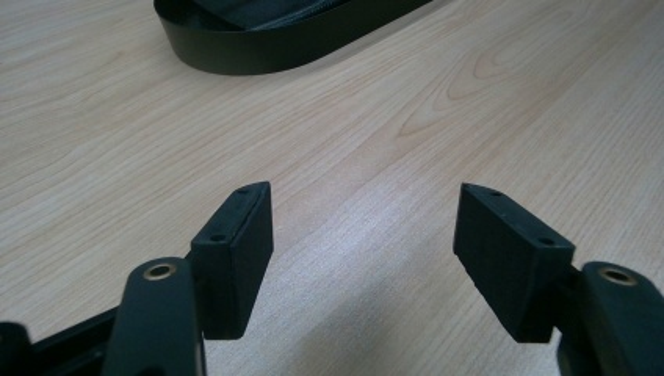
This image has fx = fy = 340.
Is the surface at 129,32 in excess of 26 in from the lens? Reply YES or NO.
NO
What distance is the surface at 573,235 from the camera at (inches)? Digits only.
6
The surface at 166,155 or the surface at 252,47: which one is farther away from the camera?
surface at 252,47
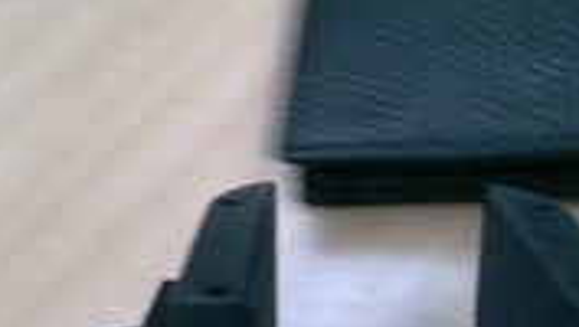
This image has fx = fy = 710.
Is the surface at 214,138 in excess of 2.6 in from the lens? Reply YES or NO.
YES
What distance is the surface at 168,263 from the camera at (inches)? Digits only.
6
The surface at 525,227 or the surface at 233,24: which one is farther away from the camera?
surface at 233,24
